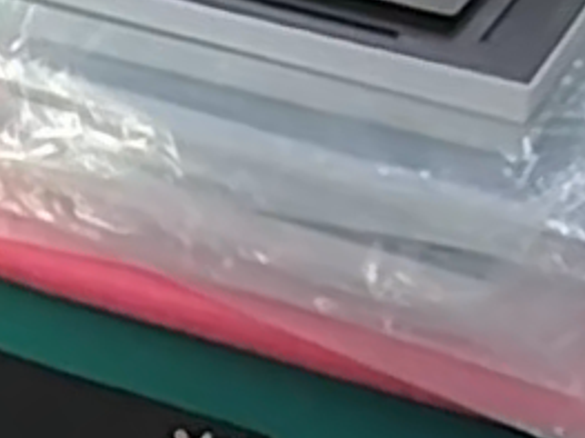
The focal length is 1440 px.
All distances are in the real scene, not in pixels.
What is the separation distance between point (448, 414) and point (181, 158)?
0.184 metres

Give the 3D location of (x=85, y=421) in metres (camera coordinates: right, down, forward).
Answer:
(-0.101, 0.099, 0.699)

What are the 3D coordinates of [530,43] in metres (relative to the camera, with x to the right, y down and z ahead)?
(0.120, -0.089, 0.737)

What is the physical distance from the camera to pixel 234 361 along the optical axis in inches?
29.02

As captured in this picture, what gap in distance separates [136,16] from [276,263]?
0.157 m

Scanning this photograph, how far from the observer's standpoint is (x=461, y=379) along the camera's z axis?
2.211 feet

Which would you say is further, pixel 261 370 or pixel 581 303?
pixel 261 370

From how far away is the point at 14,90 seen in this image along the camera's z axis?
0.765m

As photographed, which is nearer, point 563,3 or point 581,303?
point 581,303

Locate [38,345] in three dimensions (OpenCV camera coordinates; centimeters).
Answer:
(-13.6, 6.8, 76.9)

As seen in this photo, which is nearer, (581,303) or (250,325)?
(581,303)

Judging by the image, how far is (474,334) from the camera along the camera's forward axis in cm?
66.9

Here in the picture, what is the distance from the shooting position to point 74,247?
76.4cm

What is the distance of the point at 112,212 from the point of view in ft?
2.473

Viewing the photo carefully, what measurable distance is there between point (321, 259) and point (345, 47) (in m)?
0.110

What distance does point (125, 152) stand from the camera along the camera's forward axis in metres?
0.739

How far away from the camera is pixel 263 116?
719mm

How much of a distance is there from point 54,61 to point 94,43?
2.4 cm

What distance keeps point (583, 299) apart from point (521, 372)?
0.044 metres

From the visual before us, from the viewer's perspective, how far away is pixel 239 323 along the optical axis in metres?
0.732

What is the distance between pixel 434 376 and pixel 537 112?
0.136 meters
